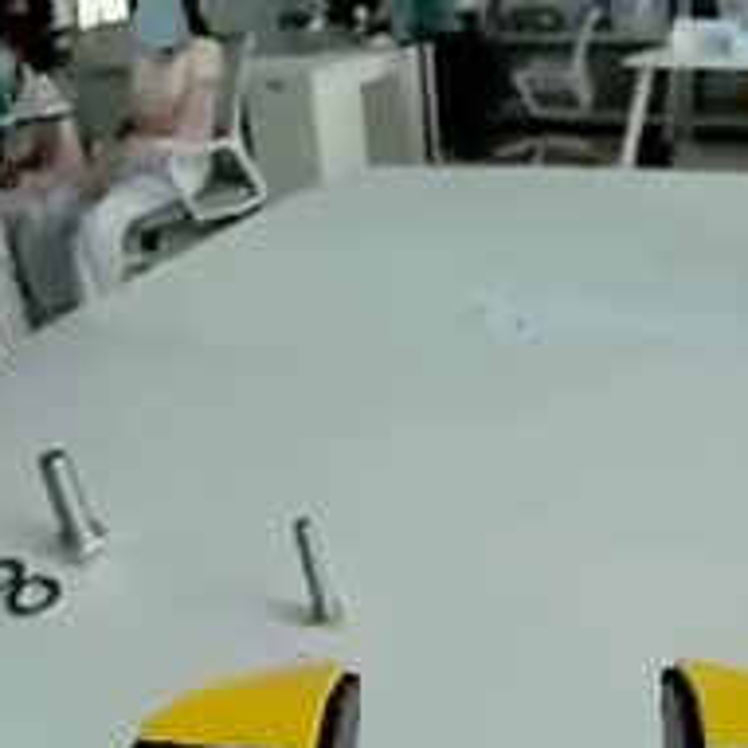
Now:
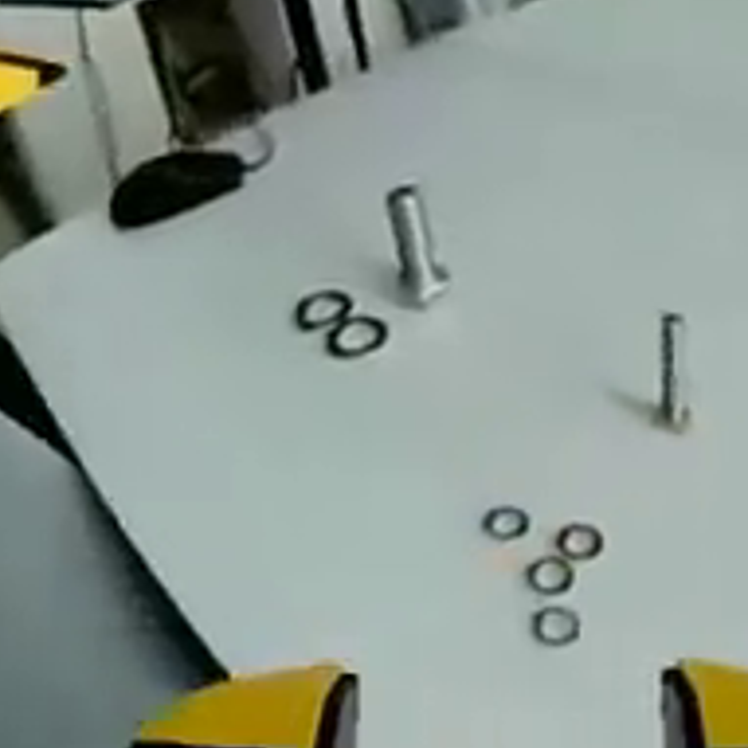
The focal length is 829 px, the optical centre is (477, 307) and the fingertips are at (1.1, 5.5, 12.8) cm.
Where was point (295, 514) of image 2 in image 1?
out of view
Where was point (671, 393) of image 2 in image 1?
[319, 592]
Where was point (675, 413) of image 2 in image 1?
[327, 609]
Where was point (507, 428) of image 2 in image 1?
[178, 652]
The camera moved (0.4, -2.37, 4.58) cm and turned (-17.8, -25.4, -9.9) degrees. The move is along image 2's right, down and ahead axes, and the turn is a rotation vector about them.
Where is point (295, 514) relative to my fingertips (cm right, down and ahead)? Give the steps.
Match in image 1: out of view, so can't triangulate
Depth by eye: about 34.9 cm
Right of the camera: about -8.0 cm
Down from the camera: about 9.1 cm
From the fingertips = (right, down, depth) - fingertips = (-8.0, 9.1, 34.9) - (1.1, 5.5, 12.8) = (-9.1, 3.6, 22.1) cm
Between the fingers? no
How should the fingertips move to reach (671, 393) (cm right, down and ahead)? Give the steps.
Match in image 1: (319, 592)
Lens distortion: too large to triangulate
Depth by eye: about 34.8 cm
Right of the camera: about 8.3 cm
Down from the camera: about 3.7 cm
From the fingertips = (right, down, depth) - fingertips = (8.3, 3.7, 34.8) - (1.1, 5.5, 12.8) = (7.2, -1.8, 22.0) cm
Between the fingers? no
